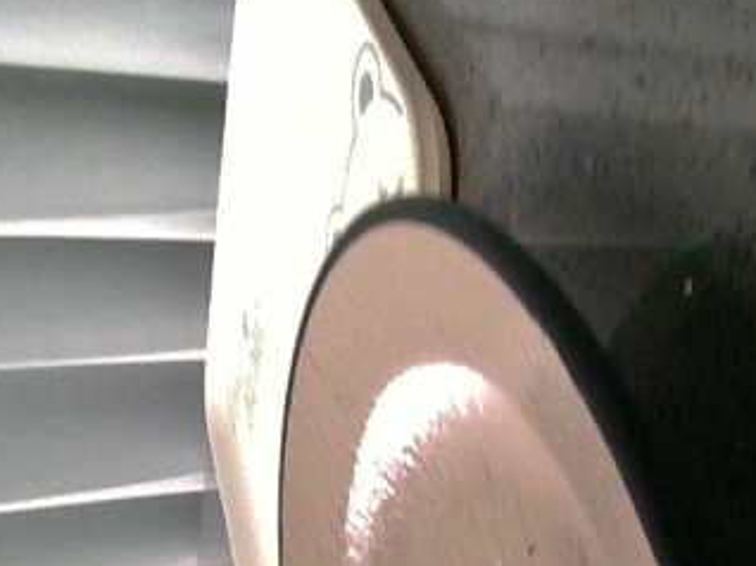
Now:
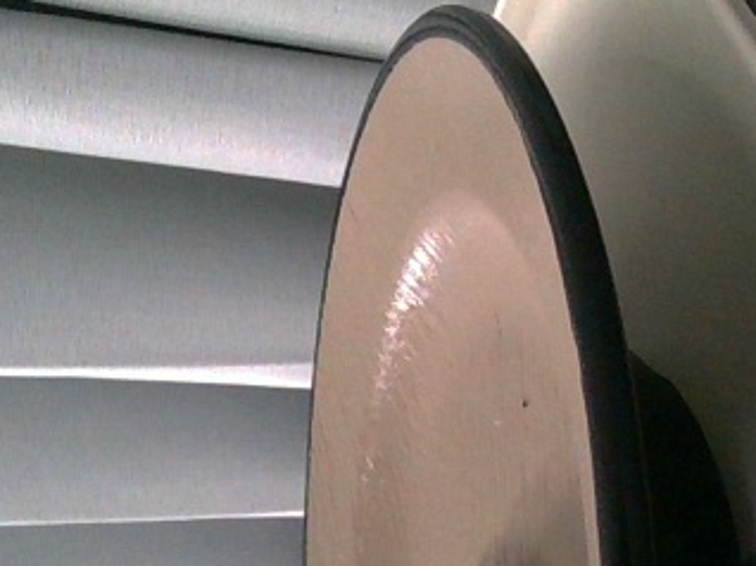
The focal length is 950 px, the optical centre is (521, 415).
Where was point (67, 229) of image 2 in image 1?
out of view
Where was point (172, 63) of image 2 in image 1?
out of view
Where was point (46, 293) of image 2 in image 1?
out of view
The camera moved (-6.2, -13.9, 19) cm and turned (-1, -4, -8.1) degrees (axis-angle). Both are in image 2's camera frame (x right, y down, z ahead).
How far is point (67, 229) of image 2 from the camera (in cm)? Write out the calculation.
In image 1: out of view, so can't triangulate
Estimated depth ≈ 34.2 cm
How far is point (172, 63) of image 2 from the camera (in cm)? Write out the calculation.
In image 1: out of view, so can't triangulate
Estimated depth ≈ 27.4 cm
